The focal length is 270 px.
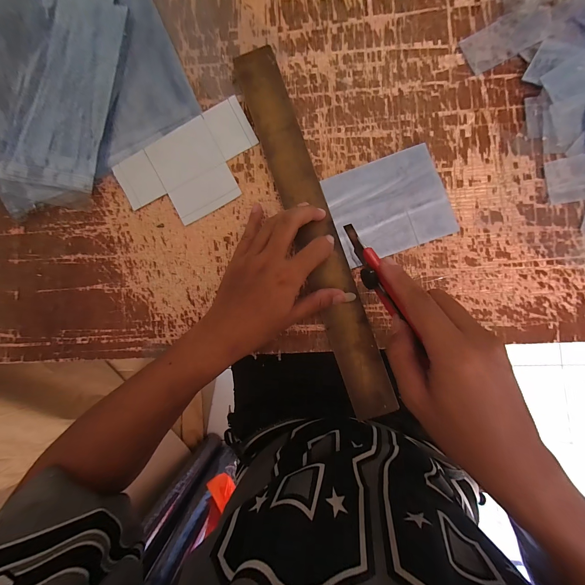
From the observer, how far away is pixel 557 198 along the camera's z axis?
0.290 m

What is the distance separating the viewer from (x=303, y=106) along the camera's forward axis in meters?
0.315

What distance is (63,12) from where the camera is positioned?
321 mm

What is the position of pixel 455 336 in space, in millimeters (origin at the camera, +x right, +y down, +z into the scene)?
(114, 31, 188)

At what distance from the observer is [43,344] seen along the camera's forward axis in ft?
1.074

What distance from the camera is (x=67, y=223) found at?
329 millimetres

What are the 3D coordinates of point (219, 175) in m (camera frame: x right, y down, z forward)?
(-0.086, -0.138, 0.316)

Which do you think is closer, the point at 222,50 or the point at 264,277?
the point at 264,277

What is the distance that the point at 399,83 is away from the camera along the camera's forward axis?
0.309 meters

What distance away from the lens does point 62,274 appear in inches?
12.85

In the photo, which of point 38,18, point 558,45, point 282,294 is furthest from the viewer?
point 38,18

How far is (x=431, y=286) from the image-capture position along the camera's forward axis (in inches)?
11.72

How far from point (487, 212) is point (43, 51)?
0.541 meters

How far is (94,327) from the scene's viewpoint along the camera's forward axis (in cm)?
32.5

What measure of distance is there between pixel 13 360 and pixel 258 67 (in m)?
0.454

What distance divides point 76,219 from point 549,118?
0.553 m

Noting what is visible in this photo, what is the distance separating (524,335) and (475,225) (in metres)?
0.130

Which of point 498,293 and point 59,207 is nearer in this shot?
point 498,293

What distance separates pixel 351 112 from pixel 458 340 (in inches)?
10.88

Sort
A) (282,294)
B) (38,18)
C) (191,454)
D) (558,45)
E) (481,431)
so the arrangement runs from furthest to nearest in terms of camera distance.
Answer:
(191,454) → (38,18) → (558,45) → (282,294) → (481,431)

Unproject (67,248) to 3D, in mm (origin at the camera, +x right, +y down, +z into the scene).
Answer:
(-272, -53, 324)

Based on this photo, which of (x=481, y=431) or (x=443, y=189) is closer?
(x=481, y=431)

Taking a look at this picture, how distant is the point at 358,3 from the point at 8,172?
17.87 inches
